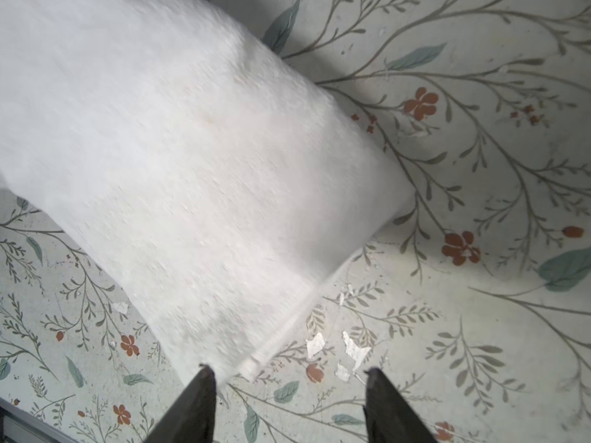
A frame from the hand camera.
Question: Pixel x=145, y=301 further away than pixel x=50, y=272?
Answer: nope

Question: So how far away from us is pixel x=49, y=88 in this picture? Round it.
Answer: around 6 in

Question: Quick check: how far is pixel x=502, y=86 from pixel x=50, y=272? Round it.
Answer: around 14 in

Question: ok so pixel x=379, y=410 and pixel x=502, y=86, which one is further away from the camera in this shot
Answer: pixel x=502, y=86

